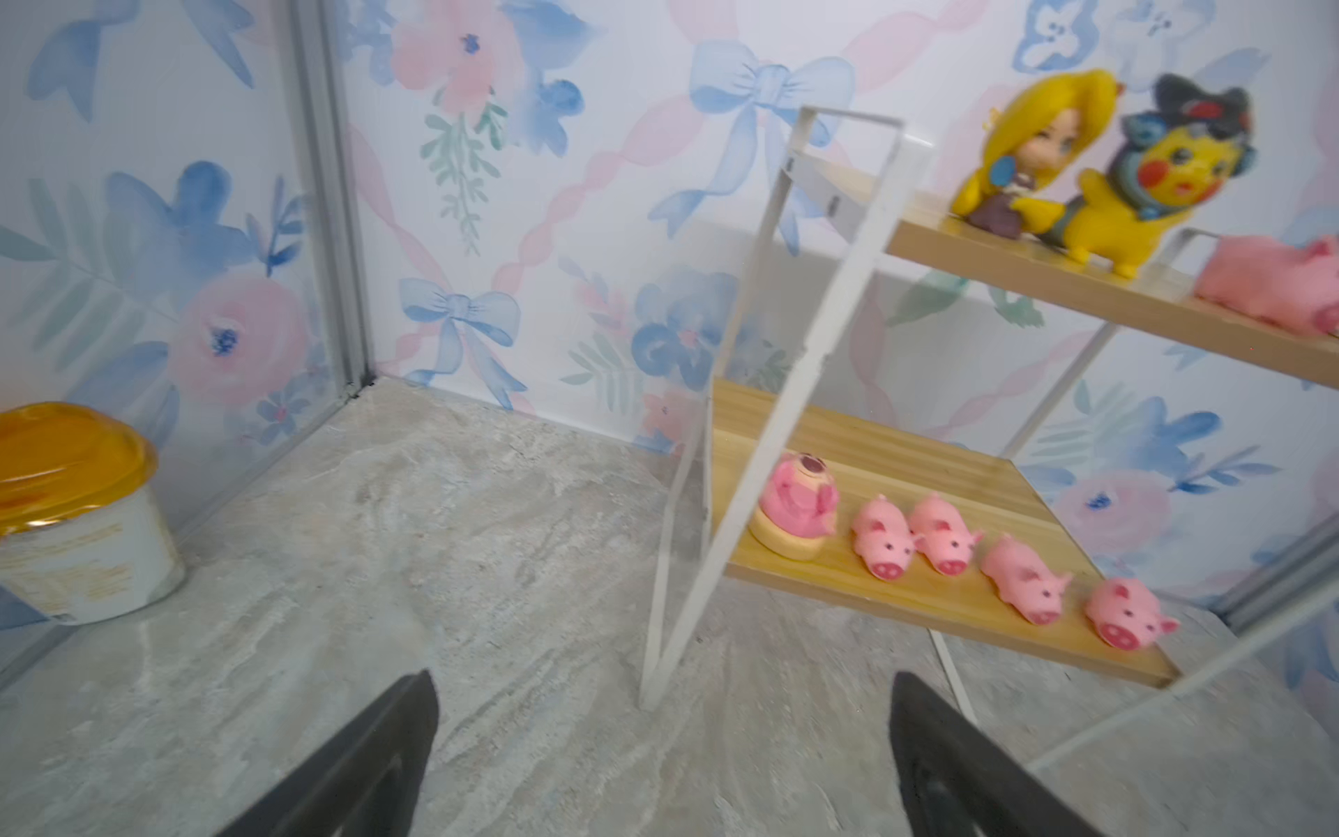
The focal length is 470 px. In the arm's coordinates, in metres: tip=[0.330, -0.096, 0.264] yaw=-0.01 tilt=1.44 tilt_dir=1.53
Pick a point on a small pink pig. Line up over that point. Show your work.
Small pink pig: at (1123, 608)
Spot straight below the gripper: below the image
Gap right in the image ≈ 0.300 m
Gap up in the image ≈ 0.120 m
Image right, in the arm's axes = (cos(yaw), sin(yaw)) = (cos(-0.01), sin(-0.01)) = (1.000, -0.010)
Image up, in the arm's axes = (-sin(yaw), cos(yaw)) = (0.010, 1.000)
Move = gap right × image right + gap up × image up = 0.300 × (1.000, -0.010) + 0.120 × (0.010, 1.000) = (0.301, 0.117) m
Target = tip + move = (0.330, -0.096) + (0.301, 0.117) = (0.631, 0.021) m
Distance to move = √(0.301² + 0.117²) = 0.323 m
Already lined up (within 0.02 m)? 0.323 ≥ 0.02, so no
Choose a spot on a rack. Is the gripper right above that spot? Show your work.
Rack: at (881, 460)
Spot straight below the gripper: below the image
Gap right in the image ≈ 0.208 m
Gap up in the image ≈ 0.246 m
Image right, in the arm's axes = (cos(yaw), sin(yaw)) = (cos(-0.01), sin(-0.01)) = (1.000, -0.010)
Image up, in the arm's axes = (-sin(yaw), cos(yaw)) = (0.010, 1.000)
Move = gap right × image right + gap up × image up = 0.208 × (1.000, -0.010) + 0.246 × (0.010, 1.000) = (0.210, 0.244) m
Target = tip + move = (0.330, -0.096) + (0.210, 0.244) = (0.540, 0.148) m
Distance to move = √(0.210² + 0.244²) = 0.322 m
Lined up (within 0.02 m)? 0.322 ≥ 0.02, so no
